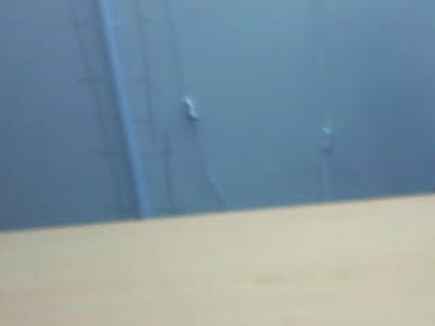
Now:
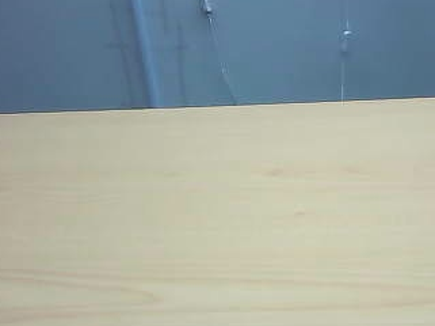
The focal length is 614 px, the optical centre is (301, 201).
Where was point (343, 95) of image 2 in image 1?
[327, 189]
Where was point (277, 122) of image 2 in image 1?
[264, 229]
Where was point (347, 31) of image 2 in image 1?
[328, 130]
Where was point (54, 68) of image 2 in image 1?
[43, 177]
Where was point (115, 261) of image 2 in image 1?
out of view
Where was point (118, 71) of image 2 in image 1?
[106, 177]
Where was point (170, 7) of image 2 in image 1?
[156, 115]
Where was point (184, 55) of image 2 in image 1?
[171, 158]
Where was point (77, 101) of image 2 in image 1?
[66, 207]
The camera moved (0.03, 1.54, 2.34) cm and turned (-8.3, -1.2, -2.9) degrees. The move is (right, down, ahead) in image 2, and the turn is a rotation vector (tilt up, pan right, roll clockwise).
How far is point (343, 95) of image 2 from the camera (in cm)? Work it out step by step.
In image 1: (327, 189)
Lens distortion: small
Without the rotation = (327, 189) rotated by (8.3, 1.2, 2.9) degrees = (343, 101)
Disparity in y = 101 − 95 = 6 px, too small to triangulate
Estimated depth ≈ 201.3 cm
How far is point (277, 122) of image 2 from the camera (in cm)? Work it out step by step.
In image 1: (264, 229)
Lens distortion: small
Without the rotation = (264, 229) rotated by (8.3, 1.2, 2.9) degrees = (278, 138)
Disparity in y = 138 − 122 = 16 px
Pixels from centre = 138 − 201 = -63 px
Depth = (focal length × move down − pixels from centre × move ahead) / disparity = (614 × 1.54 − (-63) × 2.34) / 16 = (945.56 − (-147.42)) / 16 = 1092.98 / 16 = 68.3 cm
